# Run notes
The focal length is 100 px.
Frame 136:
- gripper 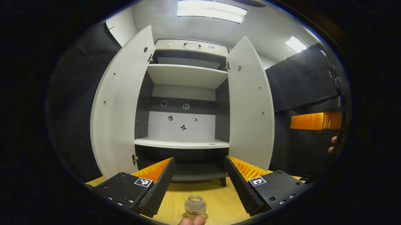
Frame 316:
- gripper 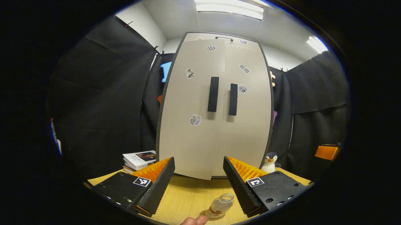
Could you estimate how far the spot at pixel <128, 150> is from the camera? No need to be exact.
It's roughly 570 mm from the lens.
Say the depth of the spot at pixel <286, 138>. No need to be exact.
Depth: 718 mm.
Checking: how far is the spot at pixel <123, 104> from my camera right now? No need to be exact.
Looks like 526 mm.
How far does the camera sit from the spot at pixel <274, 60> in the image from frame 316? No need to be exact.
I'd estimate 705 mm.
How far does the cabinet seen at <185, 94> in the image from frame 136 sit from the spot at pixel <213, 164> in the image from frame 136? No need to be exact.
~579 mm
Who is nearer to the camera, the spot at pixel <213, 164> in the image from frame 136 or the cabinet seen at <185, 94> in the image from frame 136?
Should be the spot at pixel <213, 164> in the image from frame 136.
